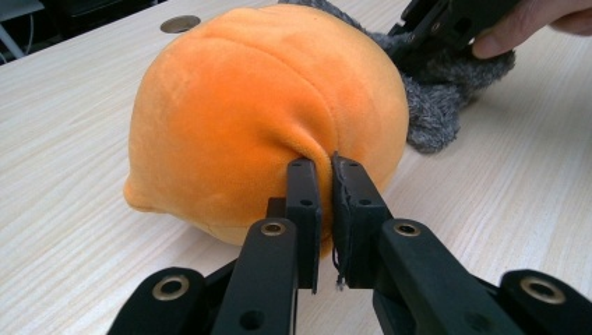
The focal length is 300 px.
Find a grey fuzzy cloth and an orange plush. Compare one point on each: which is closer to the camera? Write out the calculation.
Grey fuzzy cloth: at (447, 76), depth ≈ 19.8 cm
Orange plush: at (272, 88), depth ≈ 10.7 cm
Compare the depths: 10.7 < 19.8
Answer: orange plush
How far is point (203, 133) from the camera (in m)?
0.104
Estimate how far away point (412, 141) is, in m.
0.213
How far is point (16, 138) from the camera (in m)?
0.245
